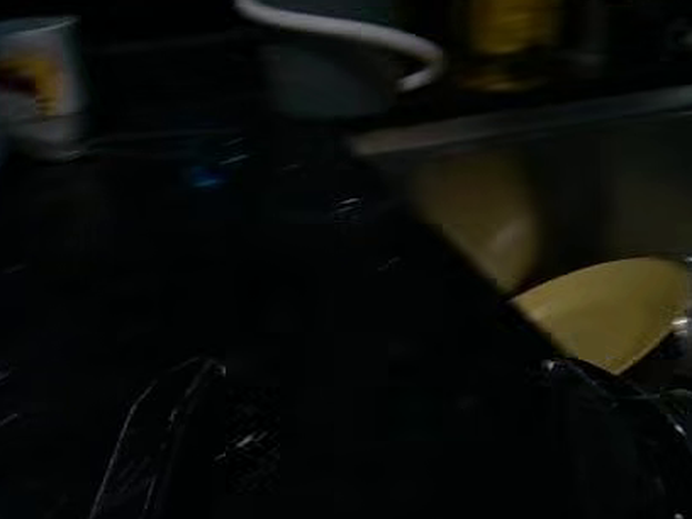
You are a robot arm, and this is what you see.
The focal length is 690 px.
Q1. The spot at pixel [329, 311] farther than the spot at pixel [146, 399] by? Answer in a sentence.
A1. The depth gap between the spot at pixel [146, 399] and the farther spot at pixel [329, 311] is 19.3 centimetres.

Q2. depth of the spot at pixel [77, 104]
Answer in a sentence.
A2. The spot at pixel [77, 104] sits 50.1 centimetres from the camera.

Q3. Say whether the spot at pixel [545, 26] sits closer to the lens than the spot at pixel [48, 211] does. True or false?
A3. false

